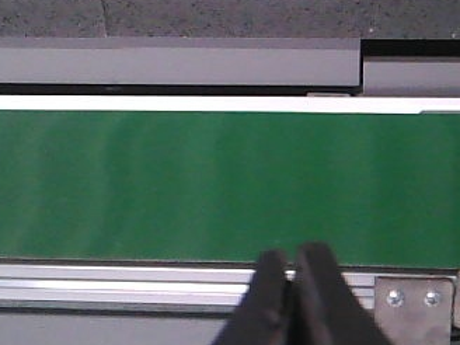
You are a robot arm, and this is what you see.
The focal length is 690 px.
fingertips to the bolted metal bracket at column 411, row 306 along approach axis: 151 millimetres
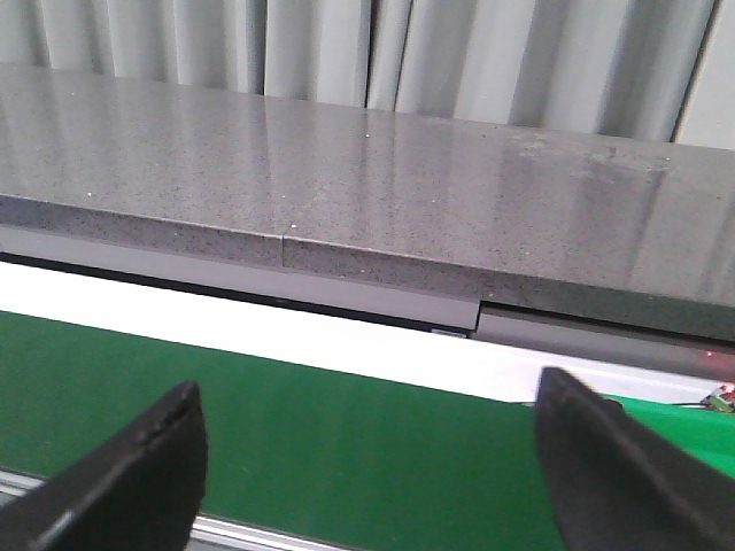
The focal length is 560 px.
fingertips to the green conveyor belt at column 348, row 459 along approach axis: 212 millimetres
